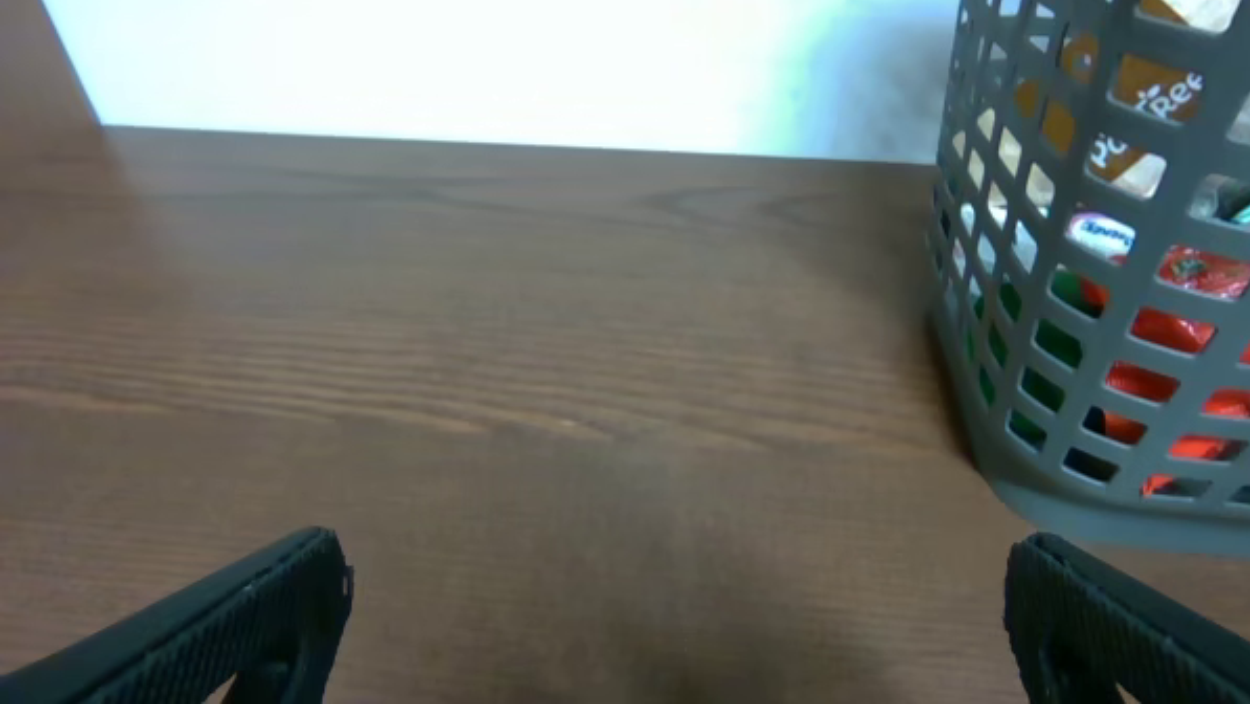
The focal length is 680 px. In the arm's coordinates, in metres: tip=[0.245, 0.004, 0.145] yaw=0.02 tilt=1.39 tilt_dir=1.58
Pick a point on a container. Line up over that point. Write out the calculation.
Container: pixel (1010, 265)
Going straight down, the gripper lands: below the picture
Error right in the picture ≈ 0.135 m
Error up in the picture ≈ 0.174 m
Picture right, in the arm's axes = (cos(yaw), sin(yaw)) = (cos(0.02), sin(0.02)) = (1.000, 0.020)
Picture up, in the arm's axes = (-sin(yaw), cos(yaw)) = (-0.020, 1.000)
Move = error right × picture right + error up × picture up = 0.135 × (1.000, 0.020) + 0.174 × (-0.020, 1.000) = (0.132, 0.177) m
Target = tip + move = (0.245, 0.004) + (0.132, 0.177) = (0.377, 0.181) m
Length of the move = √(0.132² + 0.177²) = 0.221 m
Lined up before moving (within 0.02 m)? 0.221 ≥ 0.02, so no
